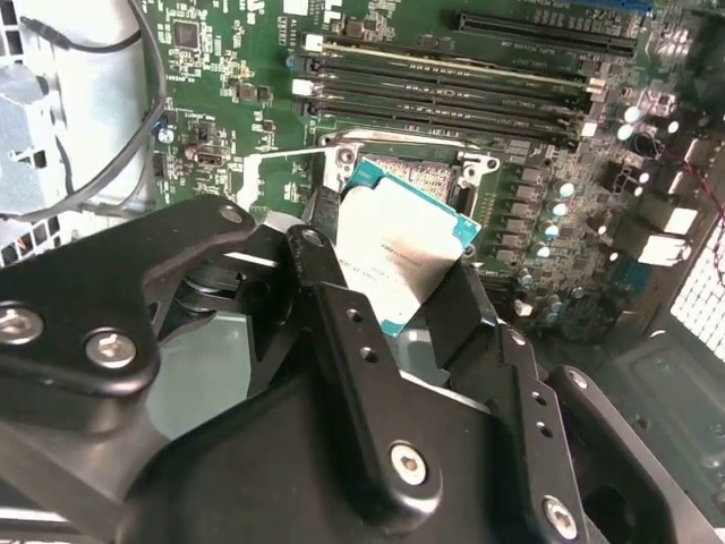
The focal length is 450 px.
1. In this picture, how far from the camera is the cpu seen at column 398, row 251?
Options: 2.7 inches | 3.9 inches | 5.7 inches
5.7 inches
2. Find the depth of point column 109, row 54.
Options: 2.4 inches | 9.3 inches | 1.2 inches | 4.7 inches
9.3 inches
3. How far is it from point column 632, row 508 over to the cpu seen at column 398, row 251?
Options: 1.7 inches | 2.4 inches | 5.1 inches | 3.5 inches
3.5 inches
4. Please tell me the depth of point column 528, row 240 as seen from the camera.
Options: 5.6 inches | 11.1 inches
11.1 inches
